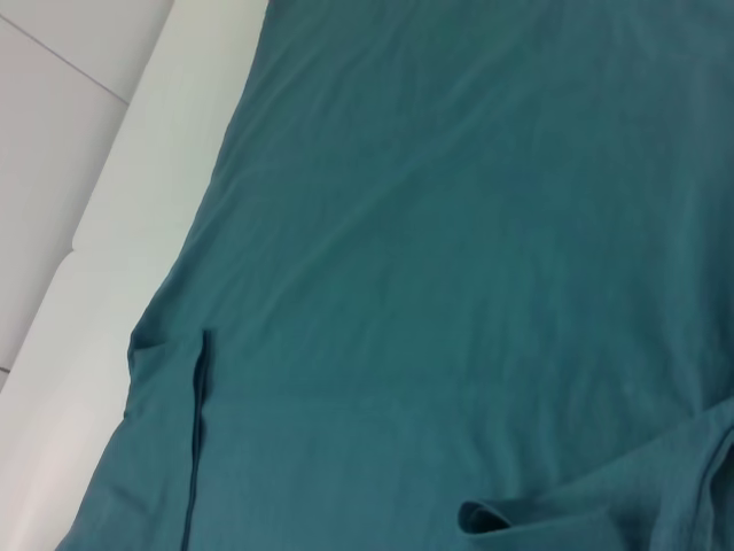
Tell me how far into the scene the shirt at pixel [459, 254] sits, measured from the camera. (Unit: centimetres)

Depth: 40.7 centimeters.

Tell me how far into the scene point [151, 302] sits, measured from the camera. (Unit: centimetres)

Depth: 61.6 centimeters.

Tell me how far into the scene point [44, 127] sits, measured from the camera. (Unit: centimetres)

Depth: 86.1 centimeters.

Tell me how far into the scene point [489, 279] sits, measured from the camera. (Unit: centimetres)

Depth: 38.3 centimeters.

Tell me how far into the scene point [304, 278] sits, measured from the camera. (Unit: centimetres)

Depth: 50.0 centimeters.

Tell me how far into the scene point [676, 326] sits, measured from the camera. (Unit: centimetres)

Depth: 30.0 centimeters.

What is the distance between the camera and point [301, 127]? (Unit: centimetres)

Maybe 59.7 centimeters.

